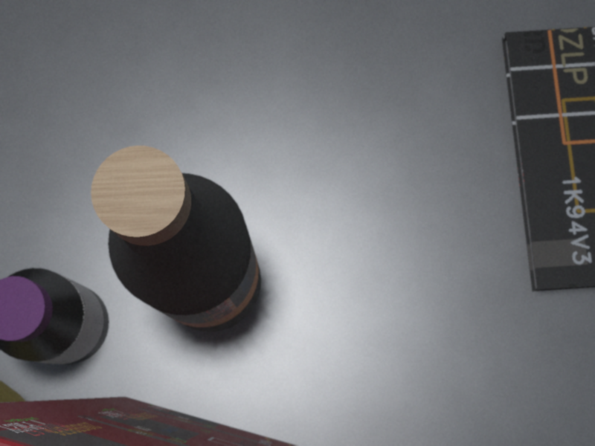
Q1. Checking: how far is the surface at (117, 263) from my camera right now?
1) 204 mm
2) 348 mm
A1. 2) 348 mm

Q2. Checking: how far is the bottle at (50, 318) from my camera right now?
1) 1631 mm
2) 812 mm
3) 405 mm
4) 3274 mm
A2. 3) 405 mm

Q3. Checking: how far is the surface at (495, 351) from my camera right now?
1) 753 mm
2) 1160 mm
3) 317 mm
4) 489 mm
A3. 4) 489 mm

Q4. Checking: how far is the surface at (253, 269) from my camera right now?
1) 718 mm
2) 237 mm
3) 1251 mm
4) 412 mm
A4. 4) 412 mm

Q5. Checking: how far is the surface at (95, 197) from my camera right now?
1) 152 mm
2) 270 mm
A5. 2) 270 mm

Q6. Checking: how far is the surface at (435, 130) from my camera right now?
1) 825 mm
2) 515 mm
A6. 2) 515 mm

